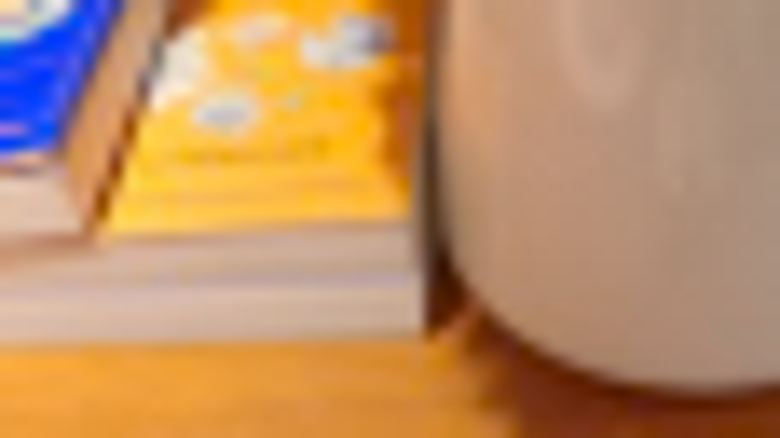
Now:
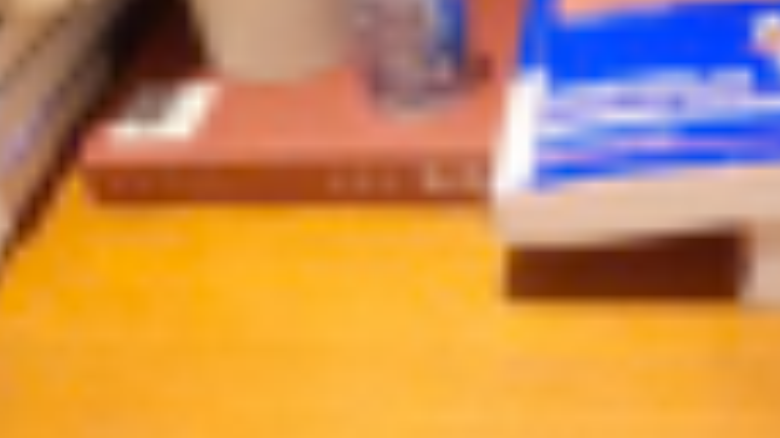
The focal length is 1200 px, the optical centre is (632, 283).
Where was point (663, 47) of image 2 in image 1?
out of view
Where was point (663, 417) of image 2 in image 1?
out of view
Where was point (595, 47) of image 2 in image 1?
out of view
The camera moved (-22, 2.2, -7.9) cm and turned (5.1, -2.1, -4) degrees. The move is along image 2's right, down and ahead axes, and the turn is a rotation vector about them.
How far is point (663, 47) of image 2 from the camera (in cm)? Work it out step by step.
In image 1: out of view, so can't triangulate
Estimated depth ≈ 38.2 cm
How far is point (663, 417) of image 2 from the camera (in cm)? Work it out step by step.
In image 1: out of view, so can't triangulate
Estimated depth ≈ 33.7 cm
